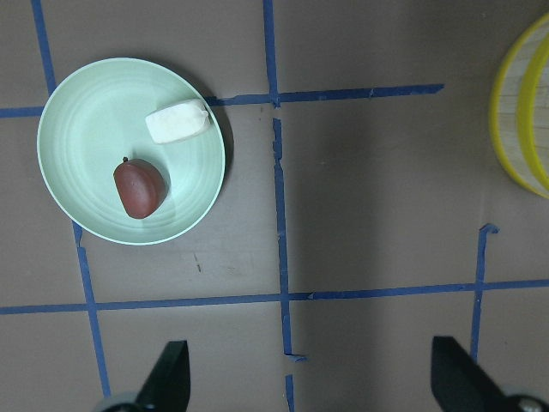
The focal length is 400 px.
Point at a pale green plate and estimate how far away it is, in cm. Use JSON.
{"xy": [92, 126], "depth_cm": 43.8}
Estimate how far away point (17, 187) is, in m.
0.458
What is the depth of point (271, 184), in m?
0.459
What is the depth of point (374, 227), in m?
0.473
